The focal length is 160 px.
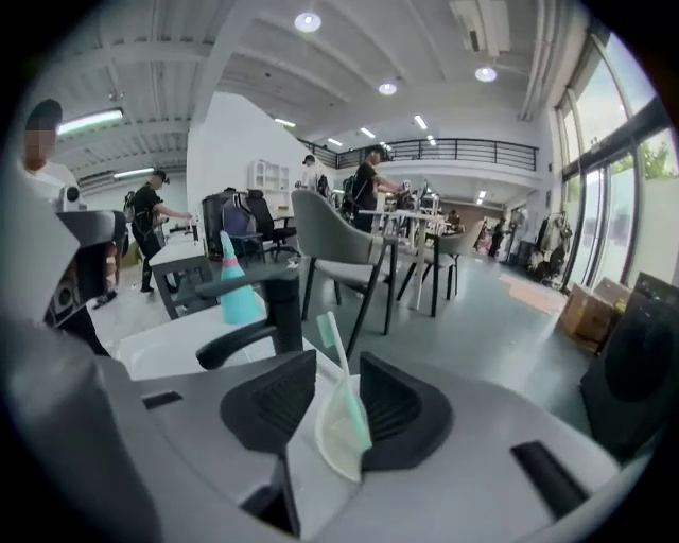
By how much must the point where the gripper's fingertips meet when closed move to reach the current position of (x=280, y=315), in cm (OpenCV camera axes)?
(-6.2, -0.2, 6.5)

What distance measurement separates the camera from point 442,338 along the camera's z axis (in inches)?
37.05

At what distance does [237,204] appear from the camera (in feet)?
6.873

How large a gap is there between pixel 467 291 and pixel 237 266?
223.8 cm

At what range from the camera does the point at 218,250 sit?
6.901 ft

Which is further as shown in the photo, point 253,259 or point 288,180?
point 288,180

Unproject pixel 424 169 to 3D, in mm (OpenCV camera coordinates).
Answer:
(2689, -3274, 4270)

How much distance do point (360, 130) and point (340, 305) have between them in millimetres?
7203

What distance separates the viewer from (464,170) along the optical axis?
355.8 centimetres

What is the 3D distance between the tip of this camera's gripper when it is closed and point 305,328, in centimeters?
101.5

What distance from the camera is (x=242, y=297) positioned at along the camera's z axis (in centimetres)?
32.5

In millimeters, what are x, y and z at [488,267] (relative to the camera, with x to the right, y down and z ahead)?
(3232, -70, 2764)

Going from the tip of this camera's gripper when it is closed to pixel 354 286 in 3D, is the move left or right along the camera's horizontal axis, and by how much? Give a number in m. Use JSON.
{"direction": "right", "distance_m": 0.072}

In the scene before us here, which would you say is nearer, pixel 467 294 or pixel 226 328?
pixel 226 328

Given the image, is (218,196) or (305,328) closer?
(305,328)

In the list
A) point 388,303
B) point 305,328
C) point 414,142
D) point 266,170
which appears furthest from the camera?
point 414,142

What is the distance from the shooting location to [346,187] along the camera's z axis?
1.787 m

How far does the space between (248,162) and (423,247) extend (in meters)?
3.882

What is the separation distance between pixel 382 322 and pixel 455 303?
886mm

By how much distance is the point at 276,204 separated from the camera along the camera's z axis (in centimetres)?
360.9

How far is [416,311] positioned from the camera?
1256 millimetres

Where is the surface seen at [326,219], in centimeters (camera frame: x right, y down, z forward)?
(-5.2, -18.3, 54.4)

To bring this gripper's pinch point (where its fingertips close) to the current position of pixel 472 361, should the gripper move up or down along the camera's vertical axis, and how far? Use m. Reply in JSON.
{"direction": "down", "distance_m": 0.502}

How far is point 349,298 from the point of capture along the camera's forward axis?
1.402 m

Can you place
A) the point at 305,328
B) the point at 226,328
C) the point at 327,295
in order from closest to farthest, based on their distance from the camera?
the point at 226,328
the point at 305,328
the point at 327,295

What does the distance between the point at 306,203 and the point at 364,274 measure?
1.435 feet

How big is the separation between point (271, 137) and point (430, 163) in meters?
4.607
